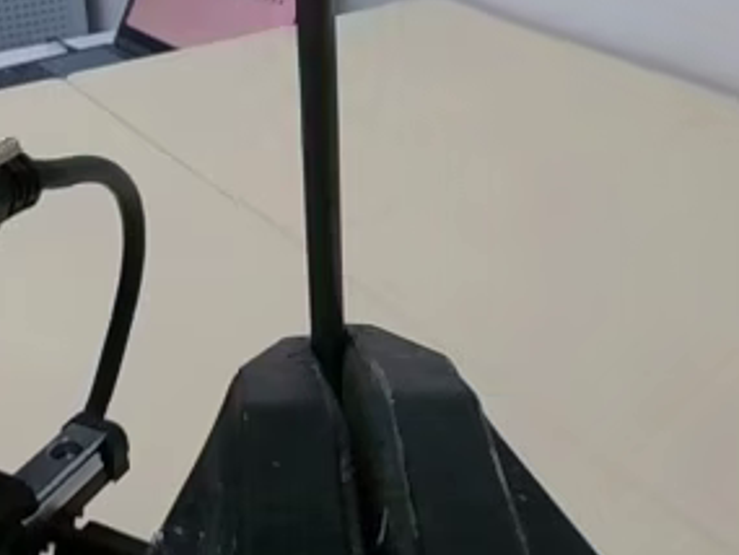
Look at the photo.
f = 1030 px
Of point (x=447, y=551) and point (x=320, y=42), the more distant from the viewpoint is point (x=320, y=42).
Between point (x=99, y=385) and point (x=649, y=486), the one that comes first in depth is point (x=99, y=385).
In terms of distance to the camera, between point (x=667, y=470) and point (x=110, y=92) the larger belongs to point (x=110, y=92).
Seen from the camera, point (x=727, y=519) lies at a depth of 37.7 cm.
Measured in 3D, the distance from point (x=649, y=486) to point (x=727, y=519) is 2.8 cm.
